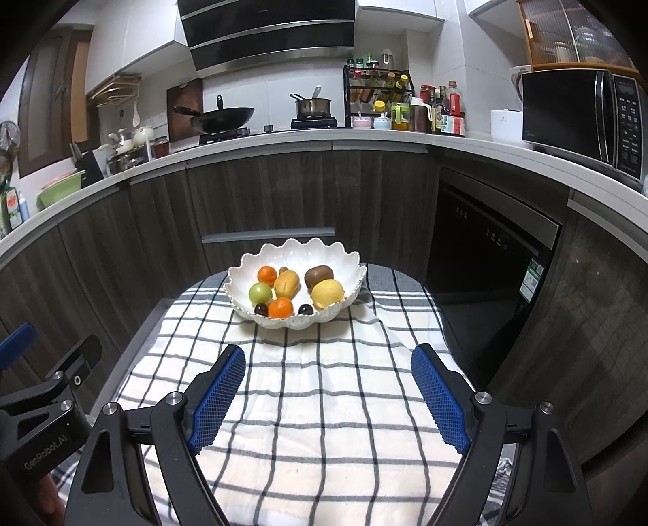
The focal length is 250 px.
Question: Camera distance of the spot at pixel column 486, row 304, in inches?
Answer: 22.6 inches

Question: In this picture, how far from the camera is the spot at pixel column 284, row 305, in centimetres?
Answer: 43.9 centimetres

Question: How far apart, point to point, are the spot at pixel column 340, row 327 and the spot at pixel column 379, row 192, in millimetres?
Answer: 629 millimetres

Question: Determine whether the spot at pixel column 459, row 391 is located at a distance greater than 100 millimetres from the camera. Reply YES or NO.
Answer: NO

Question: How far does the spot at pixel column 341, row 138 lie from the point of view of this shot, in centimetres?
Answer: 76.7 centimetres

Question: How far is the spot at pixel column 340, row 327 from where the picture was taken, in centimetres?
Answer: 44.6 centimetres

